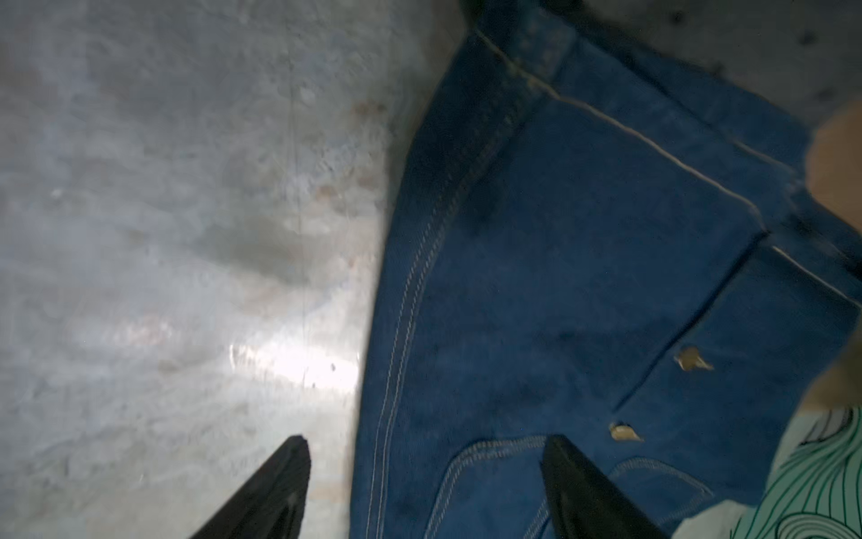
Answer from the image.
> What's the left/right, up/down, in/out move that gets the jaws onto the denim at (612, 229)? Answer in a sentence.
For the jaws to reach the denim at (612, 229), they need to travel 9 cm to the right, 4 cm up and 8 cm forward.
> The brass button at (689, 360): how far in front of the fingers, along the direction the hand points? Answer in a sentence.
The forward offset of the brass button at (689, 360) from the gripper's fingertips along the gripper's pointing direction is 10 cm.
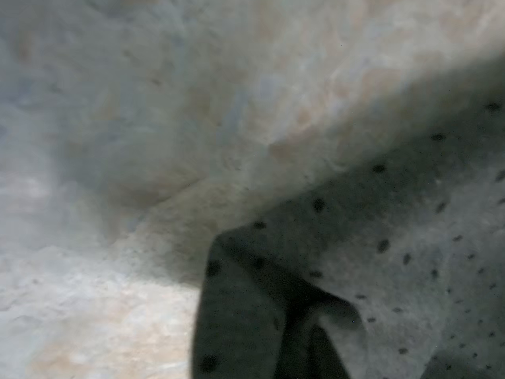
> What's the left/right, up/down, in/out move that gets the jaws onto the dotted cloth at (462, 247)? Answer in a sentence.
For the jaws to reach the dotted cloth at (462, 247), they need to travel 8 cm to the right, 1 cm up and 3 cm forward.
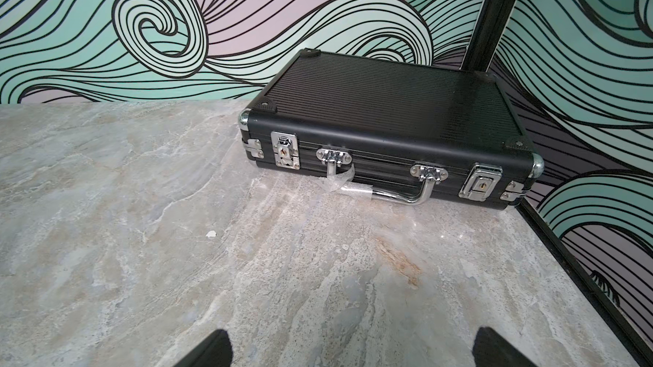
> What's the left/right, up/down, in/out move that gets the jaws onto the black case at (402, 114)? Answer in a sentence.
For the jaws to reach the black case at (402, 114), they need to travel 6 cm to the right, 5 cm up and 22 cm forward.
